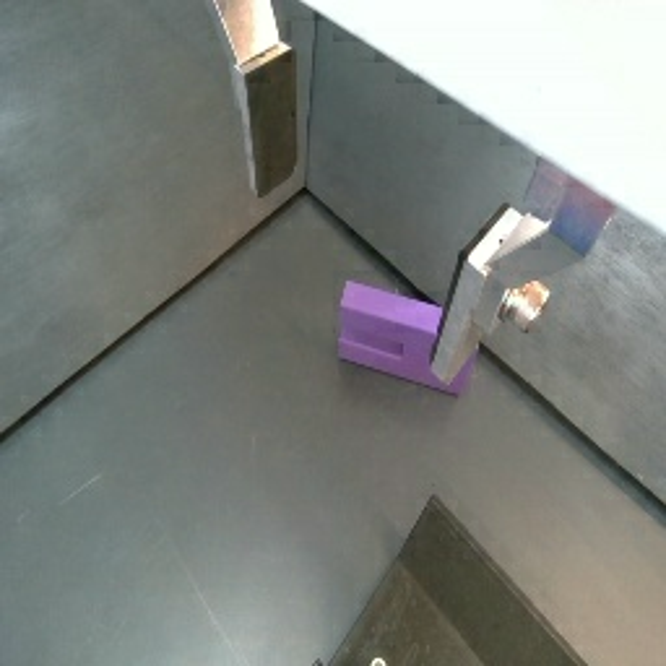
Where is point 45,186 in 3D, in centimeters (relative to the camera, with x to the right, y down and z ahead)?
(-21.4, -8.6, 30.9)

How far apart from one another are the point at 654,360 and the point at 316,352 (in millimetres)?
244

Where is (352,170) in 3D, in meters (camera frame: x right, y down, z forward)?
(0.027, -0.122, 0.400)

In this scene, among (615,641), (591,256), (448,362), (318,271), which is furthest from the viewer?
(318,271)

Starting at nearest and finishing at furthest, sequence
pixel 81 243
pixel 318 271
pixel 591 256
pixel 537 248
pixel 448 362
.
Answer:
pixel 537 248, pixel 448 362, pixel 591 256, pixel 81 243, pixel 318 271

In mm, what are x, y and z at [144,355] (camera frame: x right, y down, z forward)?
(-153, 12, 342)

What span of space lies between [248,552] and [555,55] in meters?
0.265

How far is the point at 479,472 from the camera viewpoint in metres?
0.295

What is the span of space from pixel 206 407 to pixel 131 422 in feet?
0.190

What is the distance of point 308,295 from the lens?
372mm

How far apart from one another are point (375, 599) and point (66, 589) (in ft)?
0.650

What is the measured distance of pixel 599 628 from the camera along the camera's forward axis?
249 millimetres

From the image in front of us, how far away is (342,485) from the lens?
29.1cm

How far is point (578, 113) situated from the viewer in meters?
0.061

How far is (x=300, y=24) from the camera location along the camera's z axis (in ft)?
1.362

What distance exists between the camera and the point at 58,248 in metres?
0.314

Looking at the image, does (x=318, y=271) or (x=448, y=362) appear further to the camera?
(x=318, y=271)

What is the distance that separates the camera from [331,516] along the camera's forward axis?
0.922ft

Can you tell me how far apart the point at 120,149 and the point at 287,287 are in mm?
163

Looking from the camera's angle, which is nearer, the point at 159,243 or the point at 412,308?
the point at 412,308

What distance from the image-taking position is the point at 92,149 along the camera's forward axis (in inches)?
12.73

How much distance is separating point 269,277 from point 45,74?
0.680 ft

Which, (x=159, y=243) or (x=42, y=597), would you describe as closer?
(x=42, y=597)
